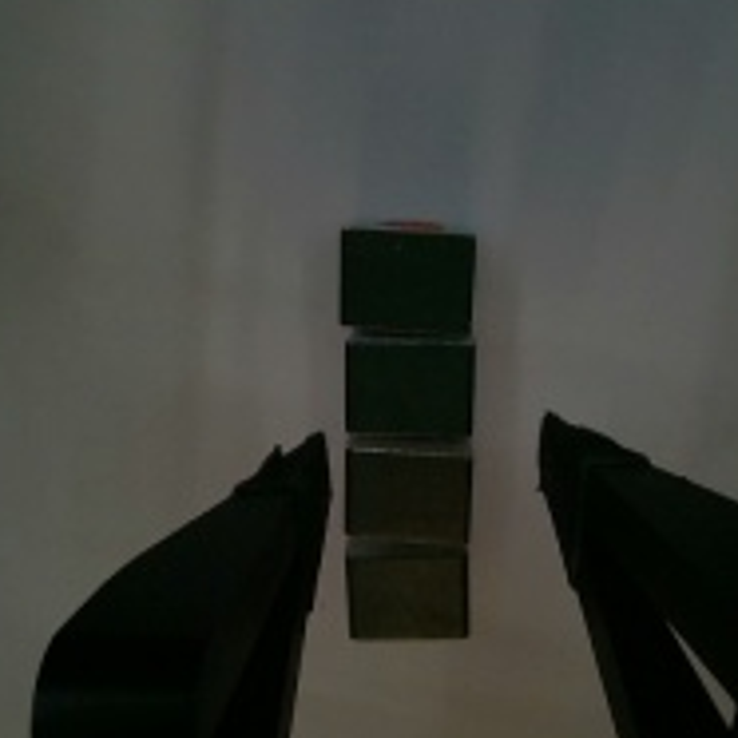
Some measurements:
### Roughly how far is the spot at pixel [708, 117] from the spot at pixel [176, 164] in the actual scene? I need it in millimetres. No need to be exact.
about 172 mm

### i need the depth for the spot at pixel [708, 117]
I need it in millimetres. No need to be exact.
about 189 mm

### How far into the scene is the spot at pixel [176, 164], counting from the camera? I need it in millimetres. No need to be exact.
about 211 mm

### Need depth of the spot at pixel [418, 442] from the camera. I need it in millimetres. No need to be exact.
about 172 mm

